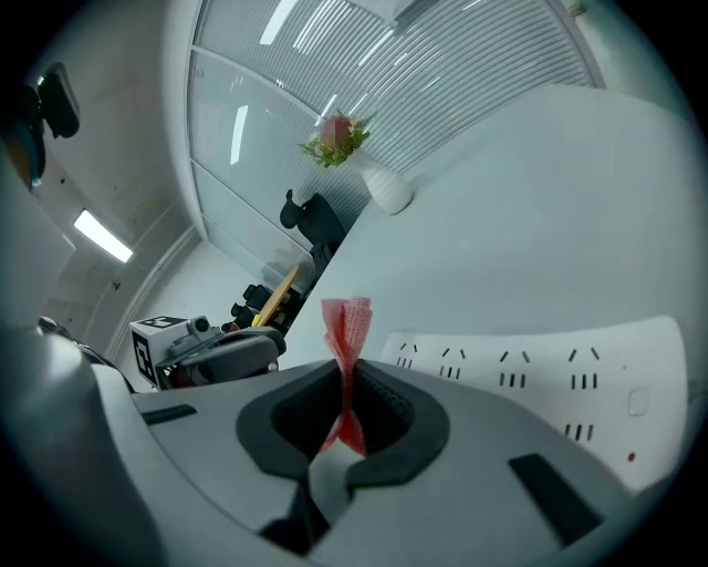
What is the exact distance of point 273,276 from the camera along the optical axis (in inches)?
113.26

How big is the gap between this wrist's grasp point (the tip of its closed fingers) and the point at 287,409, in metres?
0.05

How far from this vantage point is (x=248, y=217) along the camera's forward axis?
1.68m

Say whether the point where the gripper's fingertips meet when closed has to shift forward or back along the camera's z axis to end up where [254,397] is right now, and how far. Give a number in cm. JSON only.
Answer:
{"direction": "back", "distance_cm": 5.3}

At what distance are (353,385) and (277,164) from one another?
1.34 metres

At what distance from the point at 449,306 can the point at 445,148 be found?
0.67 metres

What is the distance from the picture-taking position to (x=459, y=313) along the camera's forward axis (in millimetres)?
157

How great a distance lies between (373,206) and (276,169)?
820 millimetres

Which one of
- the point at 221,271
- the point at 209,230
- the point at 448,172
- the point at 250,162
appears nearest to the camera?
the point at 448,172

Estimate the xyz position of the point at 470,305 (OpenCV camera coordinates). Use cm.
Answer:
(12.8, 2.7, 15.3)

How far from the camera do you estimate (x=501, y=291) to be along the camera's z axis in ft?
0.43

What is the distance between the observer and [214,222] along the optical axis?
216.1 cm

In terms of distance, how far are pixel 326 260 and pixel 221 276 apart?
133.56 inches

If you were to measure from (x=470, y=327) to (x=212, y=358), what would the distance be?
0.24 m

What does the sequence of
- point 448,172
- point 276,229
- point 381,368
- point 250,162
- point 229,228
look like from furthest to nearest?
1. point 229,228
2. point 276,229
3. point 250,162
4. point 448,172
5. point 381,368

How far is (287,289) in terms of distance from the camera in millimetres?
1593

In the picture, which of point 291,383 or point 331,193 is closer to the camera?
point 291,383

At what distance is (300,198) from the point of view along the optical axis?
118.5 centimetres

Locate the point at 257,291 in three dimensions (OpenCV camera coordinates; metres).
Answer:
(-2.045, 0.276, 3.417)

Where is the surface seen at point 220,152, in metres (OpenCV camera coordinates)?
(-1.106, -1.091, 1.003)

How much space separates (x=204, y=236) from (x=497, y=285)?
4.44 metres

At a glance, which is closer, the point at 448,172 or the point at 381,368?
the point at 381,368

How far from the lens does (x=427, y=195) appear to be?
0.38 metres

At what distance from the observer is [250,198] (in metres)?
1.39

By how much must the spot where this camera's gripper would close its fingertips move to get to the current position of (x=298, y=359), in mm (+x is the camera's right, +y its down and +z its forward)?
(-121, 146, 275)

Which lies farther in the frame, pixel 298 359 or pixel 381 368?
pixel 298 359

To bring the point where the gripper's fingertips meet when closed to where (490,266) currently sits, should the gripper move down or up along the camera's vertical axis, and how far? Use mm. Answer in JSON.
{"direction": "up", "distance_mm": 68}
